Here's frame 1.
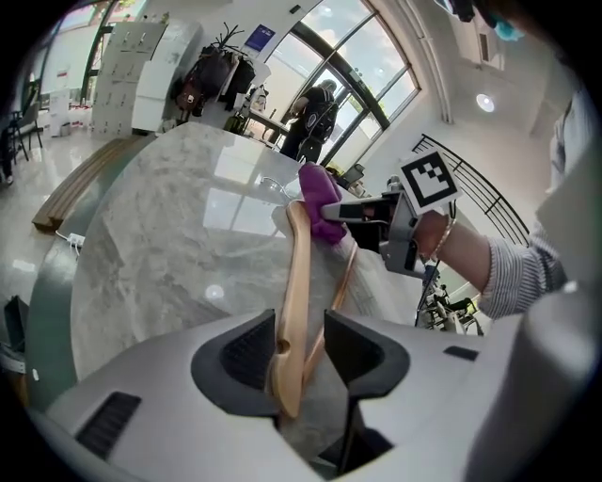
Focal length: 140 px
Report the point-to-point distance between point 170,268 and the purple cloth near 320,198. 221 millimetres
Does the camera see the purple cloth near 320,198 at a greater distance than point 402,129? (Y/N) N
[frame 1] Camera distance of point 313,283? 163 millimetres
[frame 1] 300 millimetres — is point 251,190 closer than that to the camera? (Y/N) Y
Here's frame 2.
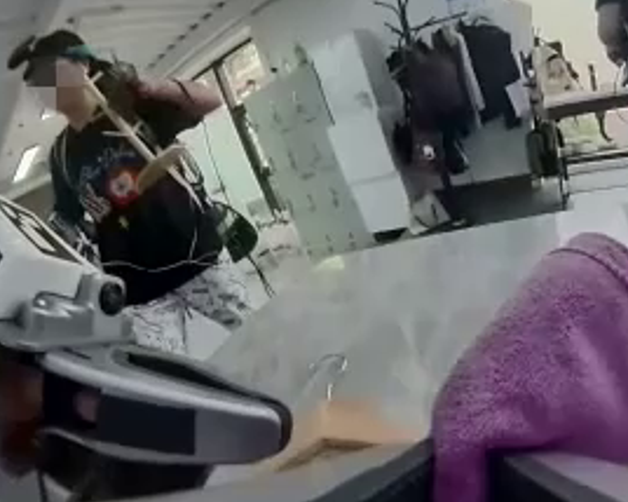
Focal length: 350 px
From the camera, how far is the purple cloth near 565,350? 79 millimetres
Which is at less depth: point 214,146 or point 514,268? point 514,268
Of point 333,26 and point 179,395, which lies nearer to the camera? point 179,395
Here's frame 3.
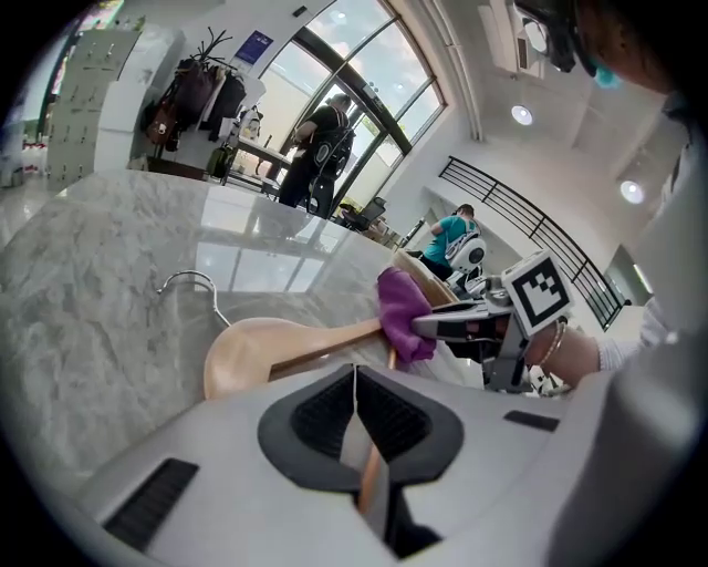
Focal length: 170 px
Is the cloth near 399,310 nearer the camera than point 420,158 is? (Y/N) Y
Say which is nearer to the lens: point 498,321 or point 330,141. point 498,321
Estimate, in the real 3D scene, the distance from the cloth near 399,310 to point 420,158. 5108 millimetres
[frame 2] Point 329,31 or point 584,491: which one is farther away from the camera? point 329,31
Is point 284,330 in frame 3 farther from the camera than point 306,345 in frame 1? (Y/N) Y
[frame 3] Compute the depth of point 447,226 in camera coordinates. 1808 millimetres
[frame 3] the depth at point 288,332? 143 millimetres
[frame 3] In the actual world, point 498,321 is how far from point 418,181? 5338 millimetres
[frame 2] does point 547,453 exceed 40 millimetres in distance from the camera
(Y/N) Y
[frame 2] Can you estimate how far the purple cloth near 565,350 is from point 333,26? 3734 millimetres
